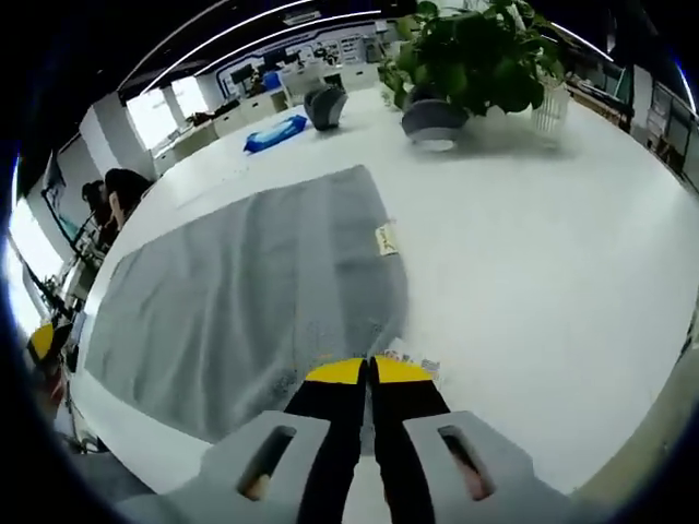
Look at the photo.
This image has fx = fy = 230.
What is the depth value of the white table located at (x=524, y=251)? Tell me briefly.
That's 191 millimeters.

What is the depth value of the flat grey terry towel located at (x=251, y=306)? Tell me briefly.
That's 209 millimeters.

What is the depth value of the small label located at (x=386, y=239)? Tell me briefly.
That's 233 millimeters.

